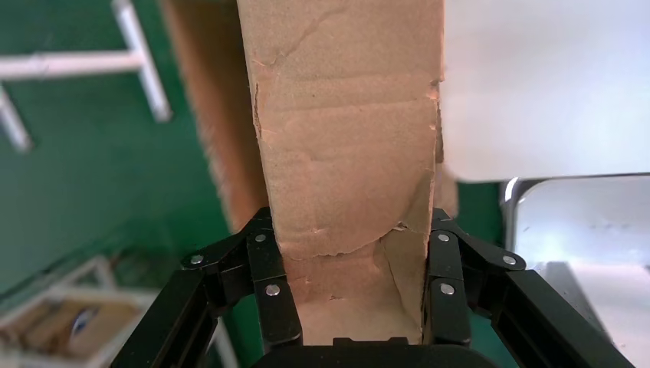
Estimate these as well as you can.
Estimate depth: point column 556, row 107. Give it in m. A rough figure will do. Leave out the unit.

0.47

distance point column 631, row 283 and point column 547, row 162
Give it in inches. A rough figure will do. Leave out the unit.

22

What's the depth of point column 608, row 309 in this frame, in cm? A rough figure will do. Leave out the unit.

75

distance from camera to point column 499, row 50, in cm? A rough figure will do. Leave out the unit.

46

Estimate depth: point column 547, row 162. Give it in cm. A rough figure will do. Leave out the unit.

50

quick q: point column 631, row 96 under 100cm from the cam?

yes

